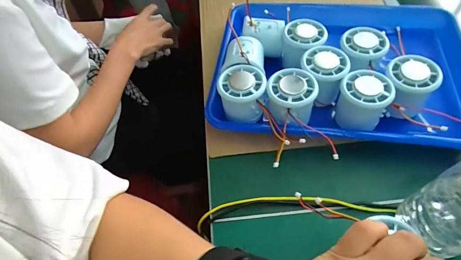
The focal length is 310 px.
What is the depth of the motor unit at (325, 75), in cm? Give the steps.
Opposite edges: (324, 45), (324, 106)
Real span ≈ 7.6 cm
Span in the image = 106 - 45 = 61 px
Distance from the camera = focal length × real span / span in the image = 310 × 7.6 / 61 = 38.6 cm
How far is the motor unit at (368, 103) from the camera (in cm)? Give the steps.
Opposite edges: (337, 100), (393, 100)
Real span ≈ 6.5 cm
Span in the image = 393 - 337 = 56 px
Distance from the camera = focal length × real span / span in the image = 310 × 6.5 / 56 = 36.0 cm
